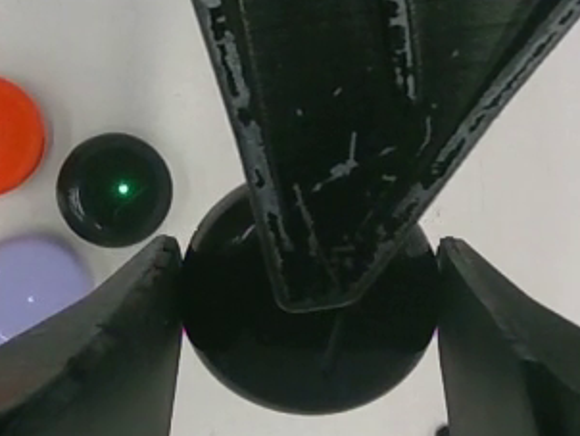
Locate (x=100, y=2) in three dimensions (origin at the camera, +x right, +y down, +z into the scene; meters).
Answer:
(-0.085, -0.097, 0.332)

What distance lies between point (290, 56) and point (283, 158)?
15mm

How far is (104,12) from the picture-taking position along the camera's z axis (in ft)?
1.094

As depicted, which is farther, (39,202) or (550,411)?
(39,202)

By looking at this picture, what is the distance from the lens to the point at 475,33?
0.321 ft

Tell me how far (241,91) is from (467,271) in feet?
0.160

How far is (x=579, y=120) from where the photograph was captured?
0.491 m

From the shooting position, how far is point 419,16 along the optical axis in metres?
0.097

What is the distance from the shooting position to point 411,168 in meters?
0.106

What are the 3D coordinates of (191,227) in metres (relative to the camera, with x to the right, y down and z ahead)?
(-0.046, 0.004, 0.353)

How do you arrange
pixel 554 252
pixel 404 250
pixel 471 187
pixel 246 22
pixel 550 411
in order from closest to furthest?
1. pixel 550 411
2. pixel 246 22
3. pixel 404 250
4. pixel 471 187
5. pixel 554 252

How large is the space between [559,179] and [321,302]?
0.401 m

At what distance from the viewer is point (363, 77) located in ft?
0.330

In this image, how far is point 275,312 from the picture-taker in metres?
0.135

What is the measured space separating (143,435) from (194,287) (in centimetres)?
3.0

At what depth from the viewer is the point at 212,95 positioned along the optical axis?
1.176ft

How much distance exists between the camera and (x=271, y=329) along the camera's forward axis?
136 mm

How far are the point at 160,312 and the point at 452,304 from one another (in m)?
0.050

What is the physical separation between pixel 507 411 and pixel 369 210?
0.110ft

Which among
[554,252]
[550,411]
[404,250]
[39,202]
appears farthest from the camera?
[554,252]

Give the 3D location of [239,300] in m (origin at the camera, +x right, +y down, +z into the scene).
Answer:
(-0.009, 0.014, 0.134)

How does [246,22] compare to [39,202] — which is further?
[39,202]

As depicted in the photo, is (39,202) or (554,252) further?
(554,252)
